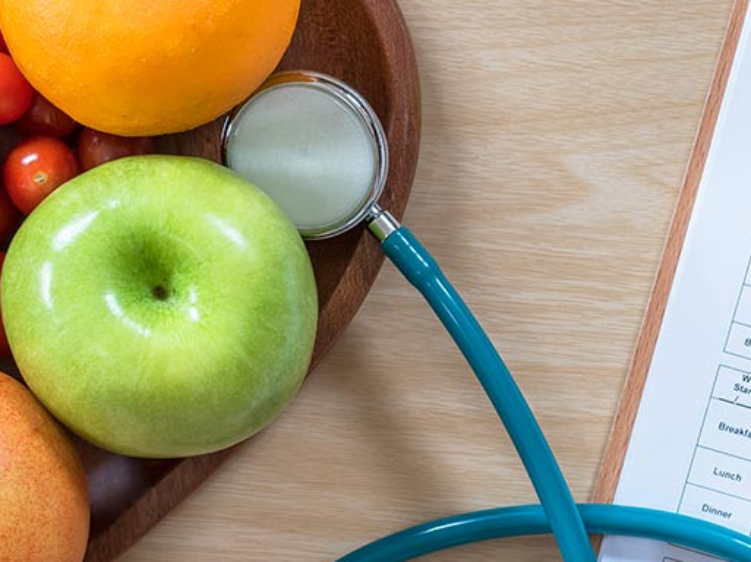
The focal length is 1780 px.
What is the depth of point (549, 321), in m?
0.500
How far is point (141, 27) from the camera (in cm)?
42.5
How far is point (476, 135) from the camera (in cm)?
49.7
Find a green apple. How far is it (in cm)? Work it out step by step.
Position in the image: (160, 306)
Edges: (9, 249), (308, 362)
Apparent size = √((308 − 9)² + (362 − 249)²) = 320 px
Real size ≈ 7.8 cm
Distance from the camera = focal length × real size / apparent size = 1780 × 7.8 / 320 = 43.4 cm
